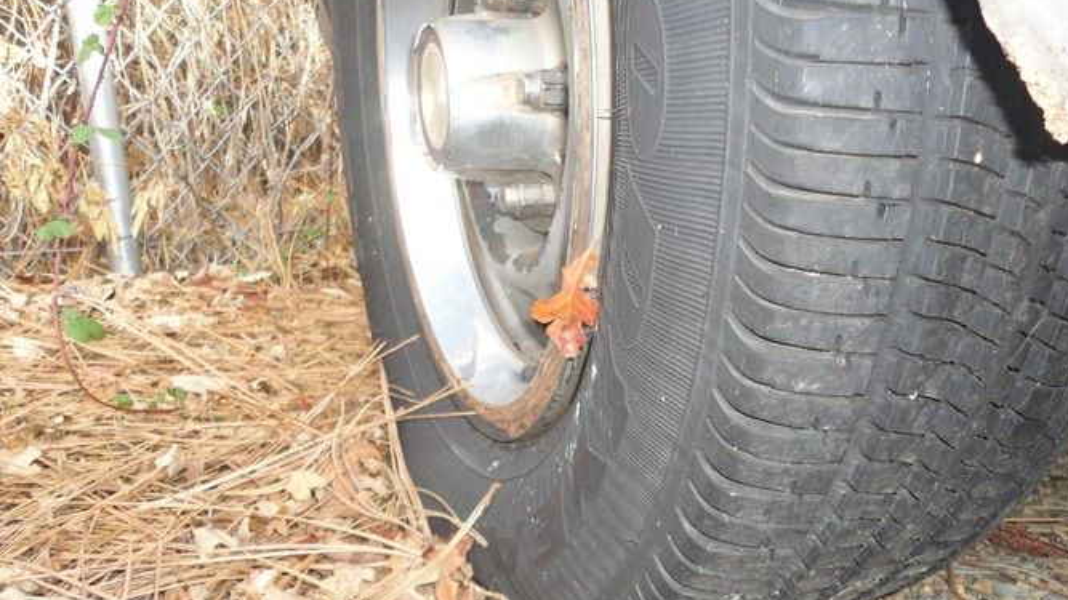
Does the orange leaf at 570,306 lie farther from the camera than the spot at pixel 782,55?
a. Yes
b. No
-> a
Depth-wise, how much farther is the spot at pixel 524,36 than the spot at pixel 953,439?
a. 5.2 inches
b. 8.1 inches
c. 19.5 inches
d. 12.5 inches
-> b
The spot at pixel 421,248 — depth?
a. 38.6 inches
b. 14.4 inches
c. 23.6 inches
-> a
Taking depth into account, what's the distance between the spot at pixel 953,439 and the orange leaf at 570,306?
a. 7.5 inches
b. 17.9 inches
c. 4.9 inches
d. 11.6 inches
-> a
